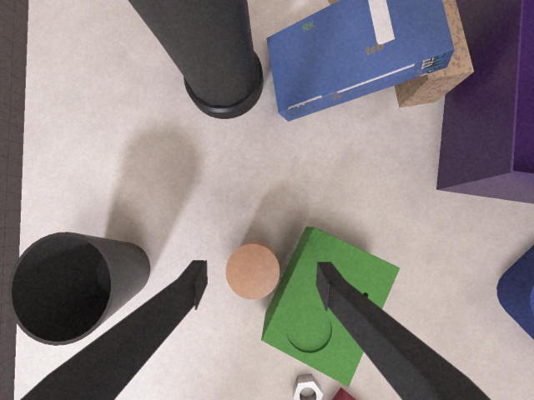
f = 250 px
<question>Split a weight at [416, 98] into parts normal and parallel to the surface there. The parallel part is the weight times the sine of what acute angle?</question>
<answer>approximately 90 degrees</answer>
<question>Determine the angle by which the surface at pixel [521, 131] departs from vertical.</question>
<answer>approximately 90 degrees</answer>
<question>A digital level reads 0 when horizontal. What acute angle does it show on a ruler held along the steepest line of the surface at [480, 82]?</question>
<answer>approximately 90 degrees</answer>
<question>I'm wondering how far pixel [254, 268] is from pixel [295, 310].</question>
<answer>approximately 0.051 m</answer>
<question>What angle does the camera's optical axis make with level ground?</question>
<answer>approximately 83 degrees</answer>
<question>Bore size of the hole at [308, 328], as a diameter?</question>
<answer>approximately 0.037 m</answer>
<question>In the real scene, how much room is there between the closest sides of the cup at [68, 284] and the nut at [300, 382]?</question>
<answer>approximately 0.185 m</answer>
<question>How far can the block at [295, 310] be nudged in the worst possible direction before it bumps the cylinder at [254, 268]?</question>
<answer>approximately 0.006 m</answer>
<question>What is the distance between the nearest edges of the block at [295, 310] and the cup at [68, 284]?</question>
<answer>approximately 0.122 m</answer>
